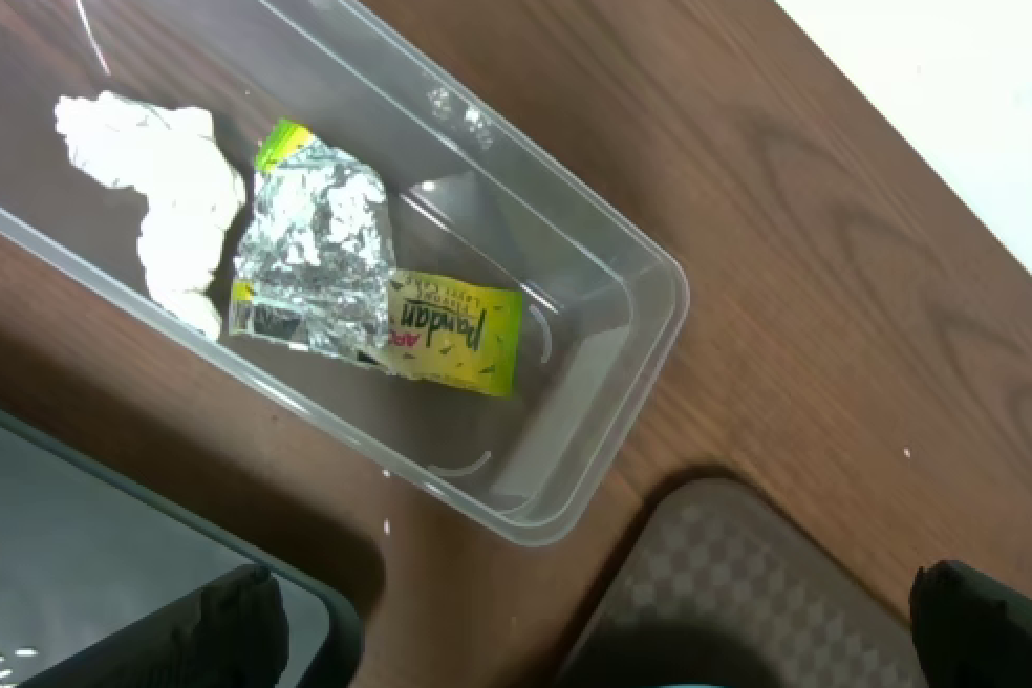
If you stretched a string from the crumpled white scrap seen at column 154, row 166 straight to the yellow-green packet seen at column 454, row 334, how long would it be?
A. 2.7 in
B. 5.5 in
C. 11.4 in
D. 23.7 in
B.
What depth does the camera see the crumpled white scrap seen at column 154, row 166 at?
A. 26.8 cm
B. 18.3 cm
A.
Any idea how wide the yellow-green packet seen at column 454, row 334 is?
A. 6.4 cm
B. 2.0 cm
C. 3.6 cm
A.
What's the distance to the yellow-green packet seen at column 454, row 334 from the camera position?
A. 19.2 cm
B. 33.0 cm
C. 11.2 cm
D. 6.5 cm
B.
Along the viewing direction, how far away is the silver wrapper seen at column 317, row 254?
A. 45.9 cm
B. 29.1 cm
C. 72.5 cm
B.
